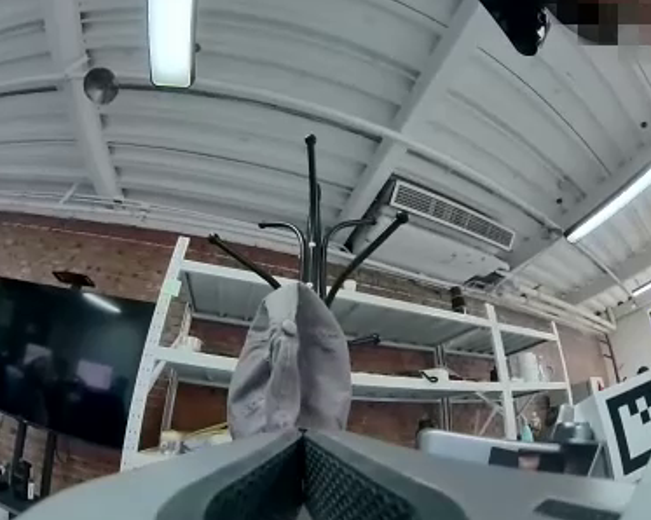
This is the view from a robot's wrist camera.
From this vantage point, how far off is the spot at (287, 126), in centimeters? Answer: 165.4 centimeters.
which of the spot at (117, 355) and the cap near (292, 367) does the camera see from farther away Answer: The spot at (117, 355).
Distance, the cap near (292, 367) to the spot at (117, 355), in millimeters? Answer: 1257 millimeters.
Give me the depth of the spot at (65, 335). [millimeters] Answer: 902 millimeters.
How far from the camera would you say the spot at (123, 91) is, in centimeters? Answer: 130.0 centimeters.
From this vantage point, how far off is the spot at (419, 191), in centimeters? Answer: 180.4 centimeters.
